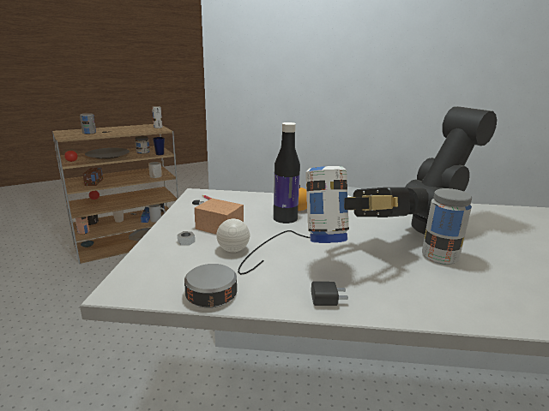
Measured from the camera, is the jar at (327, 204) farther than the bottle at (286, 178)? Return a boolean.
False
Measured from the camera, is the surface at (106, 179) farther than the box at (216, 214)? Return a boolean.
True
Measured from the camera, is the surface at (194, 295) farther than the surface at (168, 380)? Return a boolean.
False
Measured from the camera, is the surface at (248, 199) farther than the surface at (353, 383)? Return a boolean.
False
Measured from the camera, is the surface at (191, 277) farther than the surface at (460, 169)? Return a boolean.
False
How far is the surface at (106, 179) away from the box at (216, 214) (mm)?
The distance is about 1835 millimetres.
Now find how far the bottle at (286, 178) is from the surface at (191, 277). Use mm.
They're about 347 millimetres apart.
